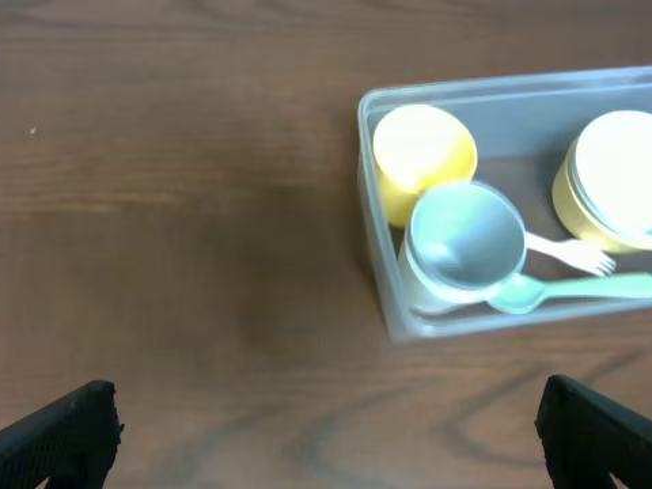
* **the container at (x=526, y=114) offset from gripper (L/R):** right by 18 cm
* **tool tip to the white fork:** 37 cm
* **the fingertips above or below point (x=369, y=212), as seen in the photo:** below
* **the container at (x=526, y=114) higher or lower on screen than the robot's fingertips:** higher
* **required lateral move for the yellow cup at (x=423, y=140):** right
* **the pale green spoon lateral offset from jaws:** right by 17 cm
